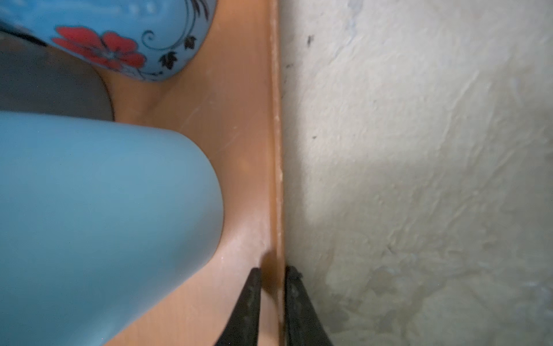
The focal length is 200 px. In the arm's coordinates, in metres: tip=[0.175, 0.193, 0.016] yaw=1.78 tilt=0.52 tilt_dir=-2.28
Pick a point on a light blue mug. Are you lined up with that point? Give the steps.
Light blue mug: pixel (140, 39)
Going straight down, the gripper lands at: (271, 281)
Offset right in the image ≈ -0.048 m
Offset up in the image ≈ 0.102 m
Image right, in the arm's axes = (cos(yaw), sin(yaw)) = (cos(1.78), sin(1.78)) = (-0.208, 0.978)
Image up, in the arm's axes = (-sin(yaw), cos(yaw)) = (-0.978, -0.208)
Move = offset right × image right + offset up × image up = -0.048 × (-0.208, 0.978) + 0.102 × (-0.978, -0.208) = (-0.090, -0.068) m
Target = tip + move = (0.175, 0.193) + (-0.090, -0.068) = (0.085, 0.125) m
Length of the move = √((-0.090)² + (-0.068)²) = 0.113 m
Lined up (within 0.02 m)? 0.113 ≥ 0.02, so no
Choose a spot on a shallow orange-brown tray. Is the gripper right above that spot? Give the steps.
Shallow orange-brown tray: pixel (217, 102)
Going straight down, the gripper lands at: (271, 281)
Offset right in the image ≈ -0.029 m
Offset up in the image ≈ 0.082 m
Image right, in the arm's axes = (cos(yaw), sin(yaw)) = (cos(1.78), sin(1.78)) = (-0.208, 0.978)
Image up, in the arm's axes = (-sin(yaw), cos(yaw)) = (-0.978, -0.208)
Move = offset right × image right + offset up × image up = -0.029 × (-0.208, 0.978) + 0.082 × (-0.978, -0.208) = (-0.074, -0.045) m
Target = tip + move = (0.175, 0.193) + (-0.074, -0.045) = (0.101, 0.148) m
Length of the move = √((-0.074)² + (-0.045)²) = 0.087 m
Lined up (within 0.02 m)? 0.087 ≥ 0.02, so no
